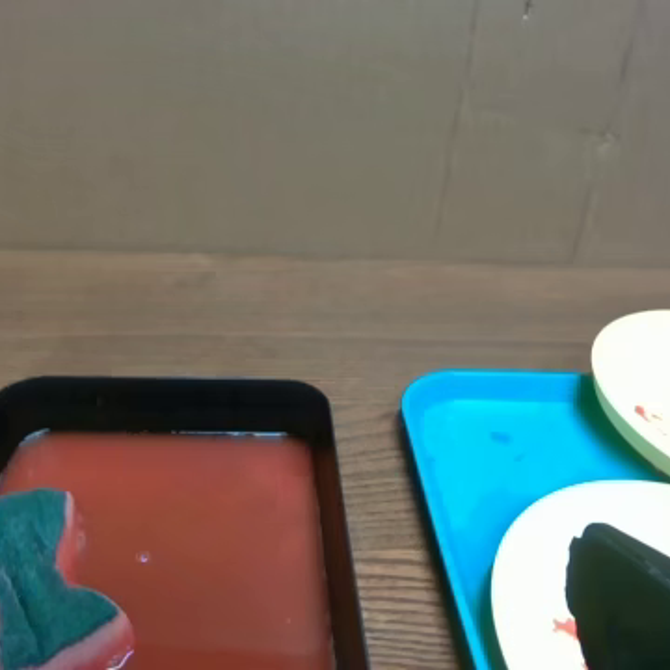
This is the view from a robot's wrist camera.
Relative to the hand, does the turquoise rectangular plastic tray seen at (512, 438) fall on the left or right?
Right for the turquoise rectangular plastic tray seen at (512, 438).
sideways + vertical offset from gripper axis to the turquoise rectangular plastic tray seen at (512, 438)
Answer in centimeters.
The sideways and vertical offset from the gripper's axis to the turquoise rectangular plastic tray seen at (512, 438) is 14.5 centimeters to the right and 14.8 centimeters down.
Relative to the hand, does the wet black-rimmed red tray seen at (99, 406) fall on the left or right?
Left for the wet black-rimmed red tray seen at (99, 406).
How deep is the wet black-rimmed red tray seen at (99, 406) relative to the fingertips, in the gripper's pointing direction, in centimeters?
About 23.1 centimeters, forward only.
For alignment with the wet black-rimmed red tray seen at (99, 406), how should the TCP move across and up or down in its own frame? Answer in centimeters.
The in-plane displacement from the gripper axis to the wet black-rimmed red tray seen at (99, 406) amounts to 10.5 centimeters to the left and 12.2 centimeters down.
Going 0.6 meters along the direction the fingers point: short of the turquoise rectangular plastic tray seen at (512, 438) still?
no
